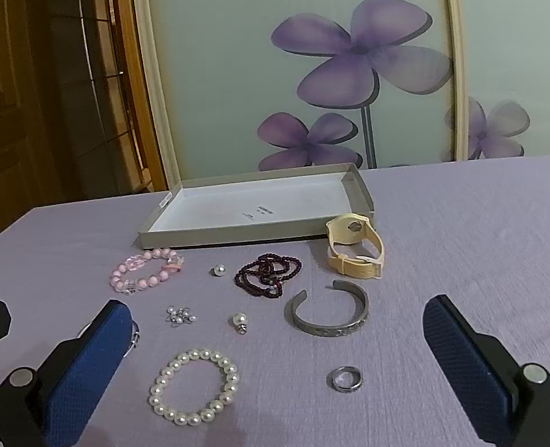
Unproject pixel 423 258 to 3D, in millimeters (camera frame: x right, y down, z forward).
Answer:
(154, 38, 343)

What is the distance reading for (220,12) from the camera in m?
0.761

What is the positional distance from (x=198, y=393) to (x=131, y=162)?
2.971 m

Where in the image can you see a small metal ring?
(345, 378)

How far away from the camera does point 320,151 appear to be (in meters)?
0.921

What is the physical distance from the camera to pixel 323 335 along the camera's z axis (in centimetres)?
27.1

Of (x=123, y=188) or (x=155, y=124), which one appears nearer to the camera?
(x=155, y=124)

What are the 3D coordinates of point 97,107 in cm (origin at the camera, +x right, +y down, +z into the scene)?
(-132.4, -83.6, 226.3)

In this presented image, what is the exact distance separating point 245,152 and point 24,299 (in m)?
0.690

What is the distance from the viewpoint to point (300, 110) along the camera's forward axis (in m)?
0.872

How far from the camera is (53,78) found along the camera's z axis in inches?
65.63

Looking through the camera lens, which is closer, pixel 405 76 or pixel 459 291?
pixel 459 291

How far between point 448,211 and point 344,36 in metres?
0.578

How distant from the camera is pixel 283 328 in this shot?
28.6 cm

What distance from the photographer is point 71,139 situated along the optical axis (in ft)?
6.205

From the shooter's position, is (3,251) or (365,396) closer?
(365,396)

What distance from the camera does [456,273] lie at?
0.309 meters

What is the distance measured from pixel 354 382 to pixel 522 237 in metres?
0.274
